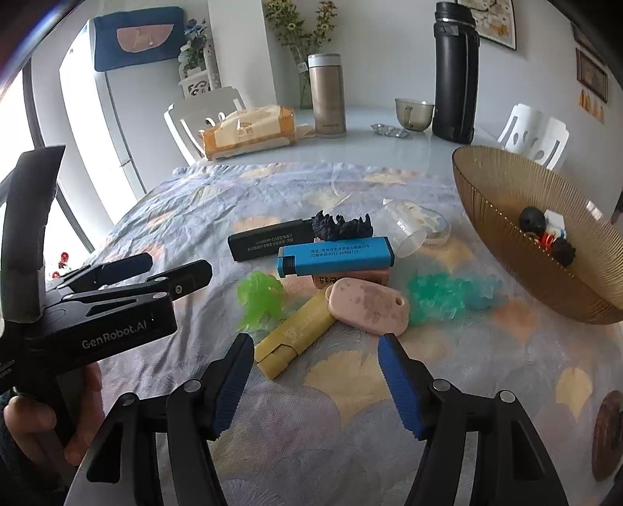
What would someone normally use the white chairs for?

Sitting at the table

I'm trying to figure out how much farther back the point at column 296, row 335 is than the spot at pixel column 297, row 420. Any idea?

About 2.7 centimeters

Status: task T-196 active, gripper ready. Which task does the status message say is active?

T-196

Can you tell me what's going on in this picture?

Black gripper jaws reach toward a small pile of colorful objects on a cloth-covered table, with a second hand-held gripper at the left and a bowl, bottles and white chairs around.

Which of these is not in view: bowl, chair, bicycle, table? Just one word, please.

Bicycle

